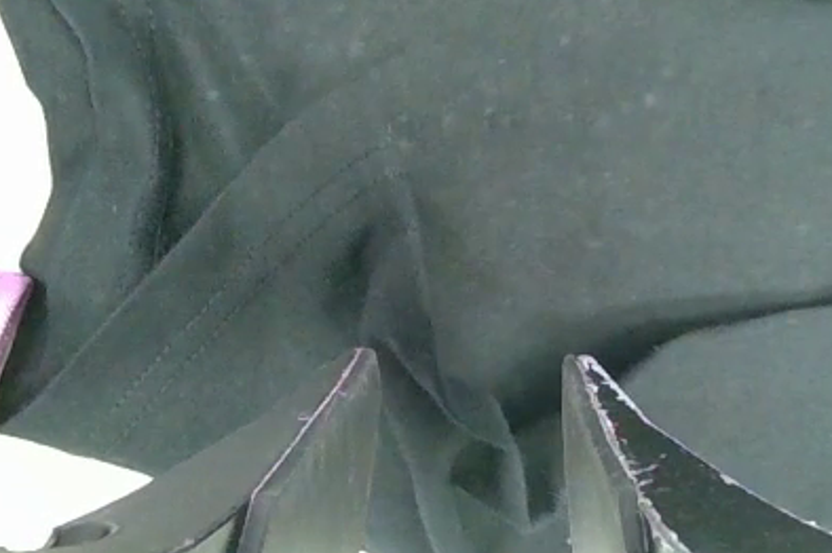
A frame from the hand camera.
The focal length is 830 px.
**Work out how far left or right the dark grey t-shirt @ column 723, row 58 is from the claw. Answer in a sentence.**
It comes to 6.0 cm right.

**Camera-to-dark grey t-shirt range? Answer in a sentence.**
Its depth is about 20.2 cm.

